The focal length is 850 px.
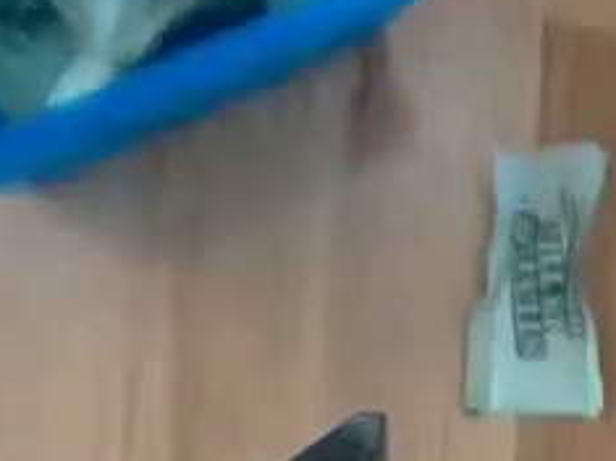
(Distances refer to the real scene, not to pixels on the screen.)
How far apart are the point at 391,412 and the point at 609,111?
87 mm

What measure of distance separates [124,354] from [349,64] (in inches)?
3.14

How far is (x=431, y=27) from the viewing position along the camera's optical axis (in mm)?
198

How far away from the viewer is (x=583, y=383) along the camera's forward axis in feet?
0.58

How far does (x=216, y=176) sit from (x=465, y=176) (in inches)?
2.15

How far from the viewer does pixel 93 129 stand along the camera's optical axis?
0.15 meters

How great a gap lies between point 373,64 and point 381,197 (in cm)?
3.1

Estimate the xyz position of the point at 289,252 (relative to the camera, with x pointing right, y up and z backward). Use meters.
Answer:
(-0.003, -0.005, -0.187)

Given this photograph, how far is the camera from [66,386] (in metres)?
0.18

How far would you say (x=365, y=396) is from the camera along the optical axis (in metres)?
0.18

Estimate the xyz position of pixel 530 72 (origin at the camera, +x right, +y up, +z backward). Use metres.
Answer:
(0.052, 0.037, -0.197)

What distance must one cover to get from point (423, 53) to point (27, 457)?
12.0cm

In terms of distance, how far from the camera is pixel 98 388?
181mm

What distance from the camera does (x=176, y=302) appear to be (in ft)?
0.61

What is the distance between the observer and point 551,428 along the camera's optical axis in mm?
180

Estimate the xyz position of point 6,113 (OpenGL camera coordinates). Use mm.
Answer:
(-58, 22, -183)

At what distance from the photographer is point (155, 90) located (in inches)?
5.39

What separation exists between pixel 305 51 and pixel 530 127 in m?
0.06
